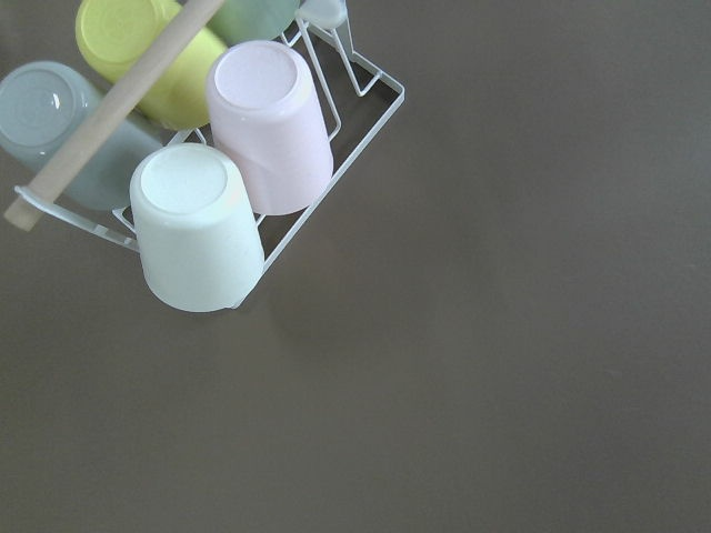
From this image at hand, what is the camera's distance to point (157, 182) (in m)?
0.24

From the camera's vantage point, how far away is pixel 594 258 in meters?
0.38

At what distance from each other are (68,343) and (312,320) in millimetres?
185

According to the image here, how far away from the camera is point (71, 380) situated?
38.1 centimetres

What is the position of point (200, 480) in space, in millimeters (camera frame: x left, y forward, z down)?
(110, 365, 149)

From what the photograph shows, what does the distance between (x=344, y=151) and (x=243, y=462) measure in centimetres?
23.9

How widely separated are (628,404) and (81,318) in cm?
40.1

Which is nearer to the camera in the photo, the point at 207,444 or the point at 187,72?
the point at 187,72

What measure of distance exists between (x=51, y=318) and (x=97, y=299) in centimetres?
3.8

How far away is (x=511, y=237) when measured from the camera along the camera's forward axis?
0.38m

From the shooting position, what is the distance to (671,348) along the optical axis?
14.27 inches

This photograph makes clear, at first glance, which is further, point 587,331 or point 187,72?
point 587,331

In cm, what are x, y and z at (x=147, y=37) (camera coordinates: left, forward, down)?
(10.6, 26.2, -11.8)

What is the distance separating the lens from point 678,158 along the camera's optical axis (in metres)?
0.38

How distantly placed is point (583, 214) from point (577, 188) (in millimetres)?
21

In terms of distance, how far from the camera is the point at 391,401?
0.37 m

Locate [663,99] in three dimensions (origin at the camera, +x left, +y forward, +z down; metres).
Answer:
(-0.234, 0.391, -0.129)

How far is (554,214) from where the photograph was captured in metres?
0.38

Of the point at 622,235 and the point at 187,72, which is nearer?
the point at 187,72

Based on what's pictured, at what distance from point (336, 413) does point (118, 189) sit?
20.5 centimetres

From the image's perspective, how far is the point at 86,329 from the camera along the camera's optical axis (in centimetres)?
38.6
